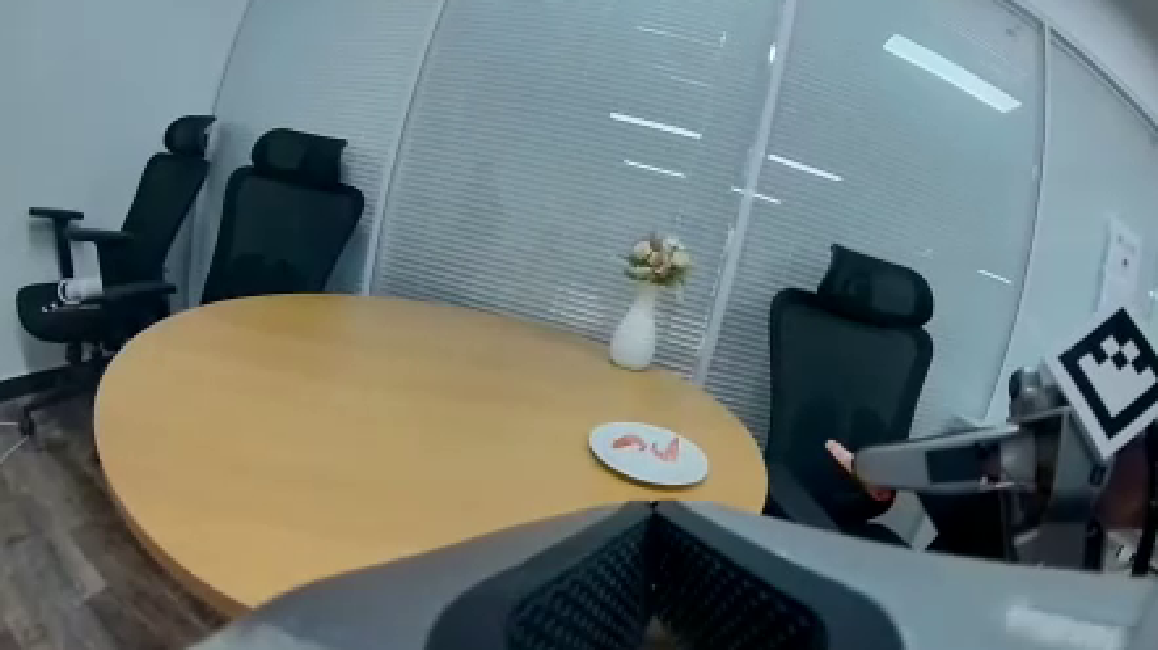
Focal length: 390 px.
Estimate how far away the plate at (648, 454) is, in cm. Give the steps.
Real size ≈ 15.8 cm
Edge pixels: (587, 440), (709, 470)
Size in the image = √((709 - 587)² + (470 - 440)²) = 126 px
Depth = focal length × real size / size in the image = 390 × 15.8 / 126 = 48.9 cm
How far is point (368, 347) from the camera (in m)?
0.584
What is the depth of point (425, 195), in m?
1.116
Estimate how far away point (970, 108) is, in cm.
101.9
